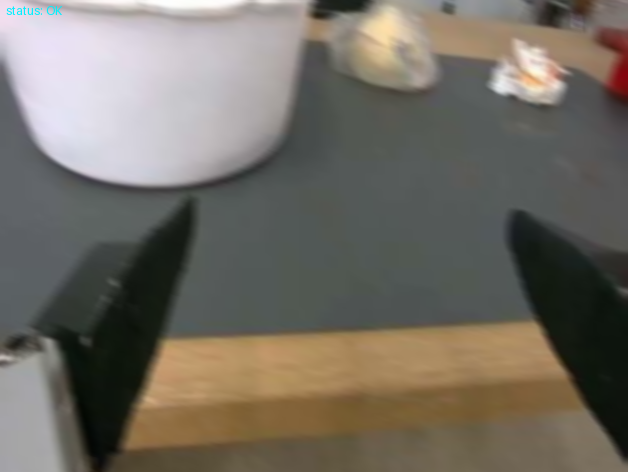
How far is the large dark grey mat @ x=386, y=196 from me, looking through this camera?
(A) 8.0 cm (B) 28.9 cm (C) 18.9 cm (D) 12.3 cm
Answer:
(B)
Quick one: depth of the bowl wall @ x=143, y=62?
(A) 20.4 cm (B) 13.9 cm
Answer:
(A)
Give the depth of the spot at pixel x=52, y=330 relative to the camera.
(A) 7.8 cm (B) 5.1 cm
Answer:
(A)
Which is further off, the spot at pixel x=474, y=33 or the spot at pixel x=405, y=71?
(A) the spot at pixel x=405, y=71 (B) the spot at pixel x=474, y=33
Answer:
(B)
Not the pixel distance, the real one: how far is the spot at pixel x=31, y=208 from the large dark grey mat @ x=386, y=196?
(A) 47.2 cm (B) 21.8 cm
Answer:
(B)
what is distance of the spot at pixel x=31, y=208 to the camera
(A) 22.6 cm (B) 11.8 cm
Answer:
(A)
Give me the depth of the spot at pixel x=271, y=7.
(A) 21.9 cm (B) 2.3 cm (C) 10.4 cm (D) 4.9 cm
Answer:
(A)
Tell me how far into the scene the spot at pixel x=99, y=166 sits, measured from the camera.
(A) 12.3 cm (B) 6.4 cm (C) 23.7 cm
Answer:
(C)
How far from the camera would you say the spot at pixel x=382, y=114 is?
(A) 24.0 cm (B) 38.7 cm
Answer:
(B)
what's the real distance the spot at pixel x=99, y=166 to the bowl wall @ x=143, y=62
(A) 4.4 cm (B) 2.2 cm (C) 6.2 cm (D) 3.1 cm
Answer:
(C)
